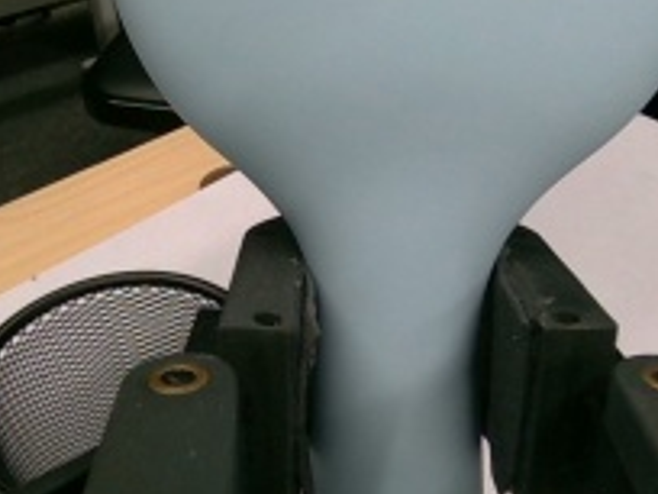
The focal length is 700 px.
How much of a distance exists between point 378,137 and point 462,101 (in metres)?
0.010

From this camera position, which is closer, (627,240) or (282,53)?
(282,53)

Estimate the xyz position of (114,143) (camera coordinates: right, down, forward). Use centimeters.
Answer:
(-49.5, -23.7, 162.7)

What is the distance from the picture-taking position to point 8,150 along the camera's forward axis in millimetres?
1591

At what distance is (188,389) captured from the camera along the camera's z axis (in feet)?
0.233

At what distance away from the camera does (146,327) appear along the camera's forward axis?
23.1 cm

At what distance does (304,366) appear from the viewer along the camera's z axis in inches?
3.29

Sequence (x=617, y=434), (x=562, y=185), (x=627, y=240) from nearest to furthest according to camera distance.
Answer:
(x=617, y=434), (x=627, y=240), (x=562, y=185)

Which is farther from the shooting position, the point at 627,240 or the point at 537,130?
the point at 627,240

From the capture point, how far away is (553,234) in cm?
39.9

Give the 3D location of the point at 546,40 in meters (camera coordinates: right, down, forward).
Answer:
(0.023, -0.022, 0.075)

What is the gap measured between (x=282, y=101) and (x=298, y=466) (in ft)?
0.145

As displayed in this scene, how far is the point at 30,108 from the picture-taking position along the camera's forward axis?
173.7 cm

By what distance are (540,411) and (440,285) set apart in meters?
0.019

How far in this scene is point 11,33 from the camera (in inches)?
80.16

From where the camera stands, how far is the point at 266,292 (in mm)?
87

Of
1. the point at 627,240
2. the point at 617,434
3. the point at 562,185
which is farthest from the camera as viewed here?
the point at 562,185

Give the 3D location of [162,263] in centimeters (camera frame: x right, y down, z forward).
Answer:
(-8.8, 0.9, 37.3)

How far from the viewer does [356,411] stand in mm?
89

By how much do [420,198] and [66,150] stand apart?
1.645 m

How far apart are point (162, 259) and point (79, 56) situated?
1764mm

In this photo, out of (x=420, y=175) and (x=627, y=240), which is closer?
(x=420, y=175)

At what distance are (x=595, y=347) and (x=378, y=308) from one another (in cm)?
2.6
